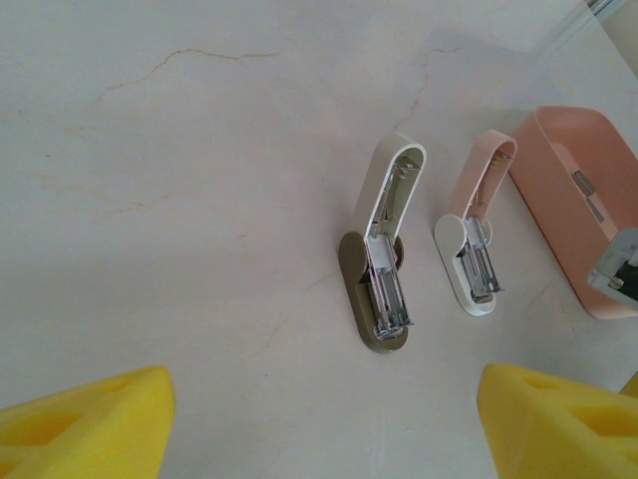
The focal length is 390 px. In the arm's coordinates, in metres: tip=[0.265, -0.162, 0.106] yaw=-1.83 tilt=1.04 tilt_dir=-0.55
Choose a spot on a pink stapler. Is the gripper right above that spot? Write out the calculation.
Pink stapler: at (464, 230)
Where the gripper would land: (231, 419)
Gap right in the picture ~ 0.127 m
Gap up in the picture ~ 0.109 m
Picture right, in the arm's axes = (cos(yaw), sin(yaw)) = (cos(-1.83), sin(-1.83)) = (-0.256, -0.967)
Picture up, in the arm's axes = (-sin(yaw), cos(yaw)) = (0.967, -0.256)
Move = gap right * picture right + gap up * picture up = 0.127 * (-0.256, -0.967) + 0.109 * (0.967, -0.256) = (0.073, -0.151) m
Goal = tip + move = (0.265, -0.162) + (0.073, -0.151) = (0.338, -0.313) m
Distance to move = sqrt(0.073**2 + (-0.151)**2) = 0.168 m
Lined up (within 0.02 m)? 0.168 >= 0.02, so no
